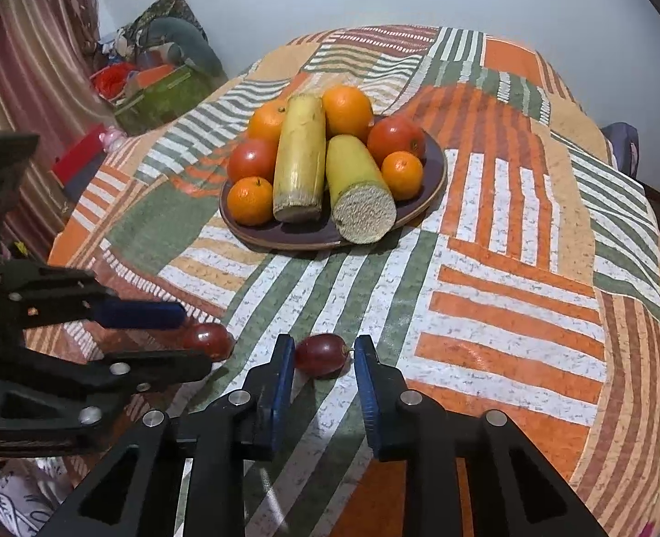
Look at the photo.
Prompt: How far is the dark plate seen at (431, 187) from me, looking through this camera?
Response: 7.2 in

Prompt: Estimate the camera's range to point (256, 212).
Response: 7.6 in

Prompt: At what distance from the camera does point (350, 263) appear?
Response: 6.5 in

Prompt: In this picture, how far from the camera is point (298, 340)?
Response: 5.7 in

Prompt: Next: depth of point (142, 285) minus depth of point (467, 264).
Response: 1.5 in

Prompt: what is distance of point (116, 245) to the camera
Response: 8.7 in

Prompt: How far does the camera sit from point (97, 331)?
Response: 6.8 in

